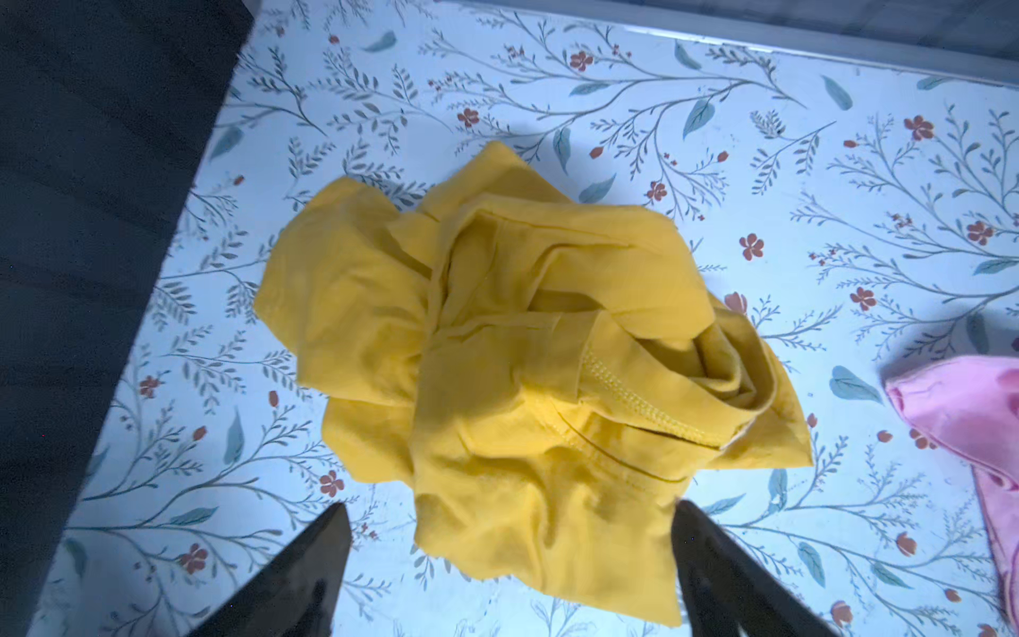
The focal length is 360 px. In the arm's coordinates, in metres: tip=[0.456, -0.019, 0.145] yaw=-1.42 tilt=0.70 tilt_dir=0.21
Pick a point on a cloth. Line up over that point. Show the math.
Cloth: pixel (518, 343)
Spot straight below the gripper: (513, 475)
Offset right in the image ≈ 0.003 m
Offset up in the image ≈ 0.053 m
Image right, in the arm's axes = (cos(yaw), sin(yaw)) = (cos(-1.42), sin(-1.42)) = (0.150, -0.989)
Image up, in the arm's axes = (-sin(yaw), cos(yaw)) = (0.989, 0.150)
Move = offset right × image right + offset up × image up = 0.003 × (0.150, -0.989) + 0.053 × (0.989, 0.150) = (0.053, 0.005) m
Target = tip + move = (0.456, -0.019) + (0.053, 0.005) = (0.509, -0.014) m
Length of the move = √(0.053² + 0.005²) = 0.053 m
Already lined up (within 0.02 m)? 0.053 ≥ 0.02, so no
